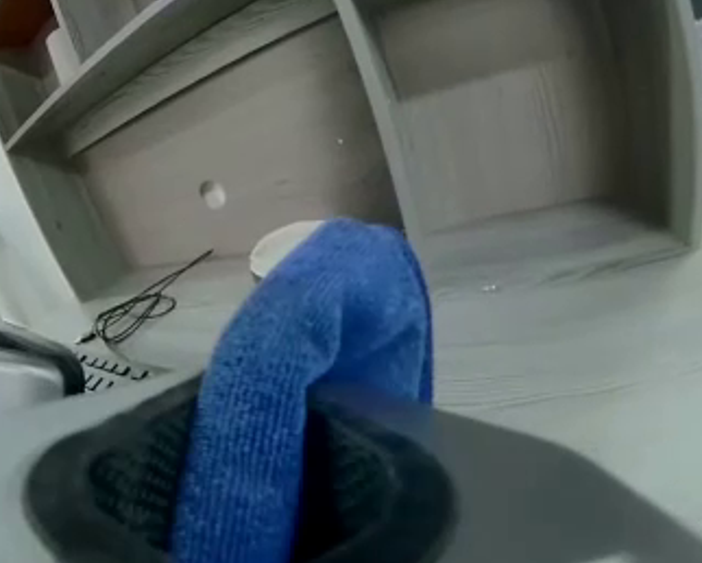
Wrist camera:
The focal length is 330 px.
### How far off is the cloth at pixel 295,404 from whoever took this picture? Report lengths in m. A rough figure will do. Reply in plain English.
The cloth at pixel 295,404 has a depth from the camera of 0.08 m.

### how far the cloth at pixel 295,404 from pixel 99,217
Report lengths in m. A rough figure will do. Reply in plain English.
Between the cloth at pixel 295,404 and pixel 99,217, the distance is 0.70 m.

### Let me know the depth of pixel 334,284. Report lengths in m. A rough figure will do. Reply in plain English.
Pixel 334,284 is at a depth of 0.10 m.

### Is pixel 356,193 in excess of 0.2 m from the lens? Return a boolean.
true

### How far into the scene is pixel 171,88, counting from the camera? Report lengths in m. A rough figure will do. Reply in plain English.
From where the picture was taken, pixel 171,88 is about 0.36 m away.

